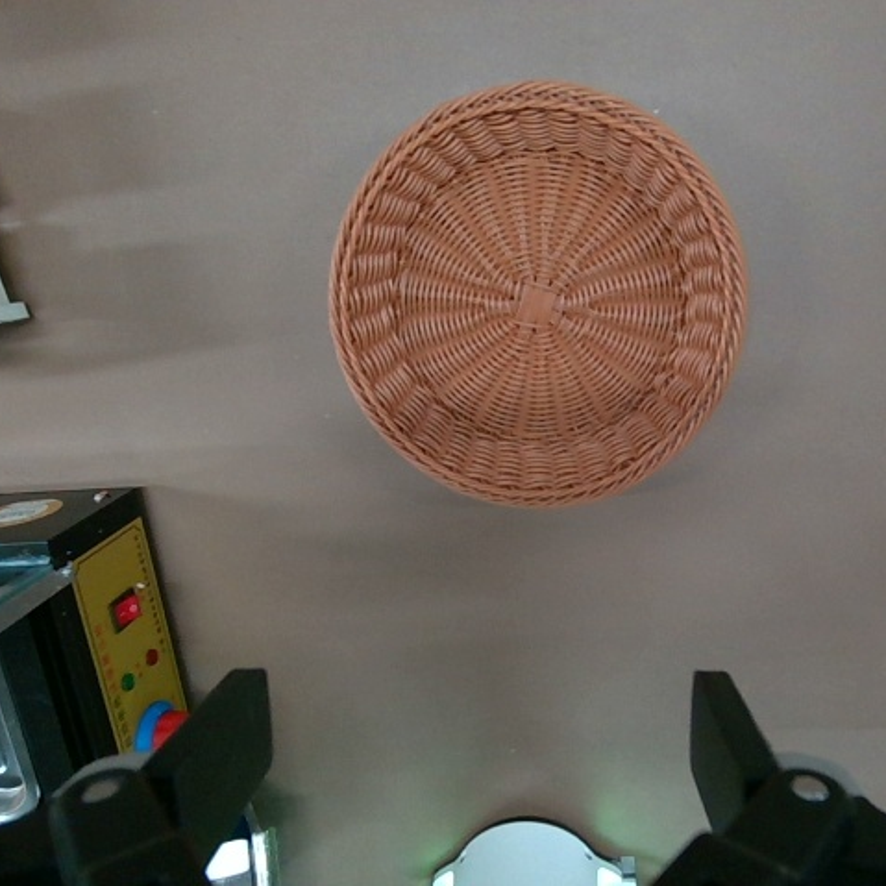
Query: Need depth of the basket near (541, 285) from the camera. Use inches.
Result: 21.3 in.
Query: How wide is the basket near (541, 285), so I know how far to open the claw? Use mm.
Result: 292 mm.
